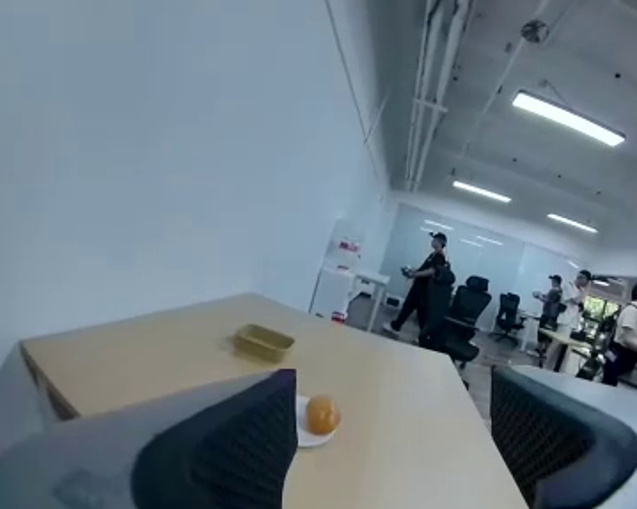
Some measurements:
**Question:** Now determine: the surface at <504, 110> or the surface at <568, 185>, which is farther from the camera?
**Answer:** the surface at <568, 185>

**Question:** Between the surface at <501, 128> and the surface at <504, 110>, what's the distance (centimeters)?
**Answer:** 53 centimeters

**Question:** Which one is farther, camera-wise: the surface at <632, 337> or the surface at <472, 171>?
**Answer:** the surface at <472, 171>

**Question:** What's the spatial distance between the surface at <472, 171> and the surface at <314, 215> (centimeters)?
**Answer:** 400 centimeters

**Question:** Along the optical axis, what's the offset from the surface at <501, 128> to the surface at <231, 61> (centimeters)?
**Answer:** -255 centimeters

